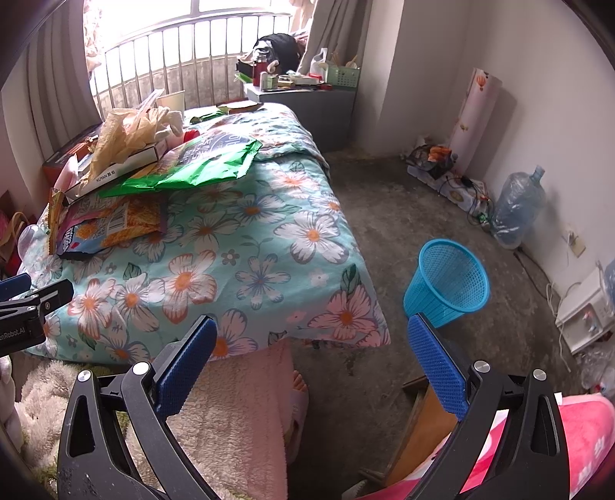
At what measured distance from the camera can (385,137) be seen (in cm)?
129.1

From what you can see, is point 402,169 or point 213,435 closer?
point 213,435

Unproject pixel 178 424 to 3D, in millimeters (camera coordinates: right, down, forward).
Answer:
(-131, 165, 151)

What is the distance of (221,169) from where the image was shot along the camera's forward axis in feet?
0.699

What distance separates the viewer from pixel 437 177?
1138mm

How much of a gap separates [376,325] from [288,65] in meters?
1.635

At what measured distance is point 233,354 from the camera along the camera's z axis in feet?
0.640

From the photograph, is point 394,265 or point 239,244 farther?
point 394,265

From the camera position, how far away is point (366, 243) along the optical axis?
904mm

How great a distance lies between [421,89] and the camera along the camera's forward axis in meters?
1.073

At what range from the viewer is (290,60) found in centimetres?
118.1

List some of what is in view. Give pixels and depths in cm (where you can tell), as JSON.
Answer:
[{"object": "blue mesh bin", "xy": [449, 280]}, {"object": "cluttered grey cabinet", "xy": [307, 100], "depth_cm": 102.7}, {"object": "green bag", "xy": [200, 165], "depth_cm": 22.4}, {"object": "big water bottle", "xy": [515, 207]}]

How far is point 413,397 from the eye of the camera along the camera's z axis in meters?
0.547

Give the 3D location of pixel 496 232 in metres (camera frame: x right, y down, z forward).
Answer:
(1.004, -0.108, 1.016)

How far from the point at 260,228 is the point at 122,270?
0.542 feet

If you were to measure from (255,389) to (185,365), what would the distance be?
17.3 cm

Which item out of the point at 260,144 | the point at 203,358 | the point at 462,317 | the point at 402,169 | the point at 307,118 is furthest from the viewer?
the point at 402,169

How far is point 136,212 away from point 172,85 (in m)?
2.291
